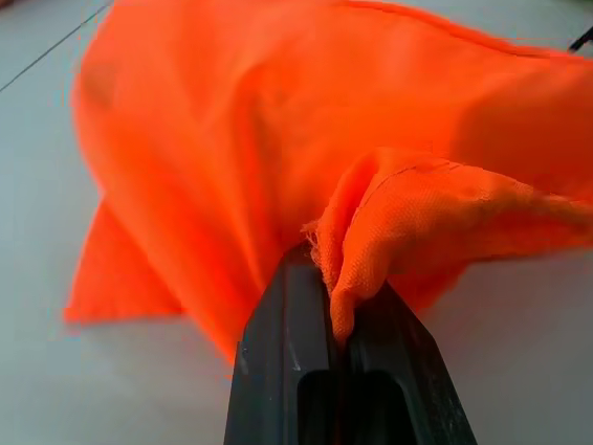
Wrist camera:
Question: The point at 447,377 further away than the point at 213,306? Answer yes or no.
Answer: no

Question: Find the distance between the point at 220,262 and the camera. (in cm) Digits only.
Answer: 10.0

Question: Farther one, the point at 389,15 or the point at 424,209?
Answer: point at 389,15

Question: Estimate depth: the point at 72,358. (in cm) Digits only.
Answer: 11.1

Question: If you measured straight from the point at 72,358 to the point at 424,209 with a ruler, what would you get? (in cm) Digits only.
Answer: 10.2

